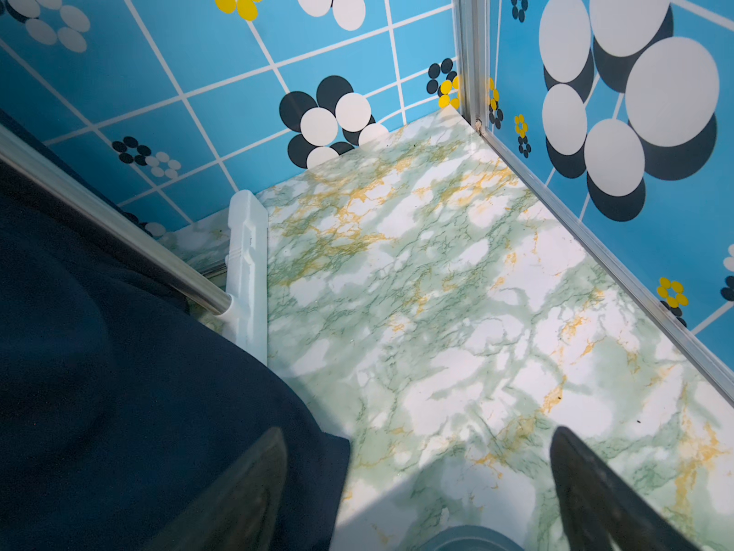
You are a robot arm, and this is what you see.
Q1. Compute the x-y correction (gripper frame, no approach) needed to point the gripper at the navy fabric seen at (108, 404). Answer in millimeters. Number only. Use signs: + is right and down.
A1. -172, 54

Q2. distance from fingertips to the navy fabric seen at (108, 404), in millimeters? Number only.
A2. 190

